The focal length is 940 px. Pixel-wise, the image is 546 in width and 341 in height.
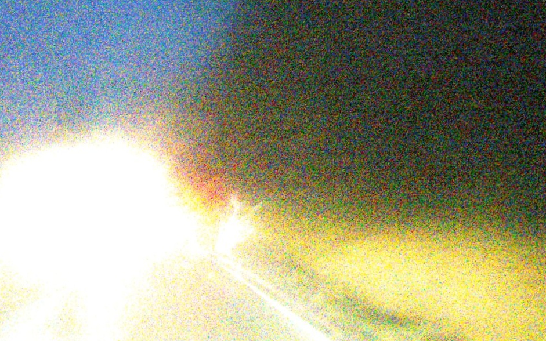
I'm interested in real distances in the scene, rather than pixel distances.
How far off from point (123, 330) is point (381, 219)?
1129cm

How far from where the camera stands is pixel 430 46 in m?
24.7

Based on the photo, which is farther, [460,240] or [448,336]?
[460,240]

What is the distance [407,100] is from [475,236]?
37.9ft

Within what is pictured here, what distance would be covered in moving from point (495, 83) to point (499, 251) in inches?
259

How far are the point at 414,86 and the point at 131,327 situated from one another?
49.1ft

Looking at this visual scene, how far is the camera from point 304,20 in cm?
2916

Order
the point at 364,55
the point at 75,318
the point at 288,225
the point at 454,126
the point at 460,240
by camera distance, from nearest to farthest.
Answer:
the point at 75,318 < the point at 460,240 < the point at 454,126 < the point at 364,55 < the point at 288,225

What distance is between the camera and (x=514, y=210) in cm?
1588

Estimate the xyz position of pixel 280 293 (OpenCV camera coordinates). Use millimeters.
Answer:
(135, 2105, 16849)

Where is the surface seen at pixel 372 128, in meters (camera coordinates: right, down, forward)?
(3.06, -1.24, 29.44)

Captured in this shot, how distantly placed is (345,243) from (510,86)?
5103mm

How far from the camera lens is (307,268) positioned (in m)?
21.8

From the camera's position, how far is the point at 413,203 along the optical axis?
23.1 meters

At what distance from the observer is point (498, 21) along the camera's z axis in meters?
19.9

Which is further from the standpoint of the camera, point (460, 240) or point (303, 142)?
point (303, 142)

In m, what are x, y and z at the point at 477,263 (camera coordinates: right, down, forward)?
(2.89, 1.27, 13.60)

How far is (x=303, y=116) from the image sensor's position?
142ft

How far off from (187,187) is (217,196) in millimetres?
868

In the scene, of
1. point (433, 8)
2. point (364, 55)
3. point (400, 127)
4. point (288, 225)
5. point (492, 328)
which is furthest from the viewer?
point (288, 225)

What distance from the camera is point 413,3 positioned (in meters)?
28.0

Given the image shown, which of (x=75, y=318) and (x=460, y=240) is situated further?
(x=460, y=240)

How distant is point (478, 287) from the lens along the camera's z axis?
493 inches
